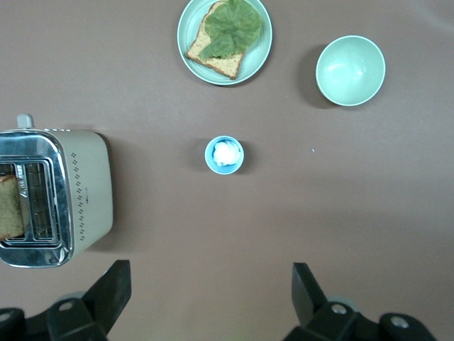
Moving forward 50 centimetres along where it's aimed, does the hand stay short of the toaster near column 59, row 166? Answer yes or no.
no
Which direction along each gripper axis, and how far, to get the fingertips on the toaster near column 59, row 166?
Move the gripper 28.2 centimetres to the left, 4.7 centimetres up and 30.9 centimetres forward.
